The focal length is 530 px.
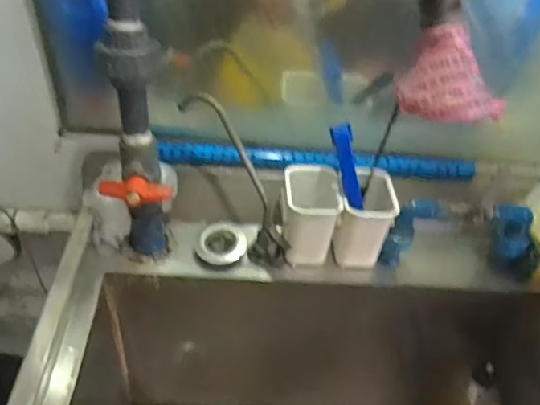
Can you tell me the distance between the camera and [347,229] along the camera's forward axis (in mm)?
688

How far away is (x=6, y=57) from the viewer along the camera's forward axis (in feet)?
2.42

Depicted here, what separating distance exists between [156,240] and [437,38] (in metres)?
0.49

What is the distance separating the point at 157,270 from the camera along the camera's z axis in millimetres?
704

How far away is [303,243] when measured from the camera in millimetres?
705

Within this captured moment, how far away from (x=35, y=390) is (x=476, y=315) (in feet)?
2.01

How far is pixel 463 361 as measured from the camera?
2.710 ft

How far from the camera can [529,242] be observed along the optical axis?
0.72 metres

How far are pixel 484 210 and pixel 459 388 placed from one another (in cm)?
32.9

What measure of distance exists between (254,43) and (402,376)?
0.76 m

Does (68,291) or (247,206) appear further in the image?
(247,206)

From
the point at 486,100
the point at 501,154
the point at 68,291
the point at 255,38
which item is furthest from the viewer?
the point at 255,38

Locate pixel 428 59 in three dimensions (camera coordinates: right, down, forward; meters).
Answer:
(0.099, -0.089, 0.330)

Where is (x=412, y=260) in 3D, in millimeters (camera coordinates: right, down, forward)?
(240, 98, 888)

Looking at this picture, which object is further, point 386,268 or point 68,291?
point 386,268

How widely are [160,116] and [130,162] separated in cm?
14.2

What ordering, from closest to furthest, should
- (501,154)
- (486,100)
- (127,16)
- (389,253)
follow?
1. (486,100)
2. (127,16)
3. (389,253)
4. (501,154)

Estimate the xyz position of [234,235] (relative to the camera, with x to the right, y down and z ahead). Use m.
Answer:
(-0.050, 0.047, 0.737)

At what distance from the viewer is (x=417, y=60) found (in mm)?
335

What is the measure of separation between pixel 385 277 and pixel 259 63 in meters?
0.62

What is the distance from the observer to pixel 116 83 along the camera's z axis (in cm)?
57.2

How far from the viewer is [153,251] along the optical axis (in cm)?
71.1

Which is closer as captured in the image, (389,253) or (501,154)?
(389,253)
